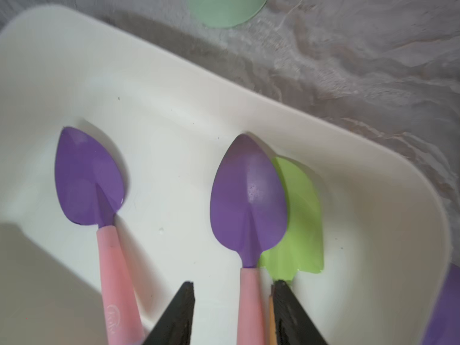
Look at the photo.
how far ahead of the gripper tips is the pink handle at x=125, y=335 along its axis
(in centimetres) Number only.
3.3
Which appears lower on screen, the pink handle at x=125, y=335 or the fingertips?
the pink handle at x=125, y=335
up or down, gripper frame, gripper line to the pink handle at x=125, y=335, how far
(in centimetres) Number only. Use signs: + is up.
-9.7
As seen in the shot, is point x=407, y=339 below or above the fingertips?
below
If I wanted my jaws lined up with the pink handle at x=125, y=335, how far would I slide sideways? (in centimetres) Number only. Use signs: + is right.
-9.6
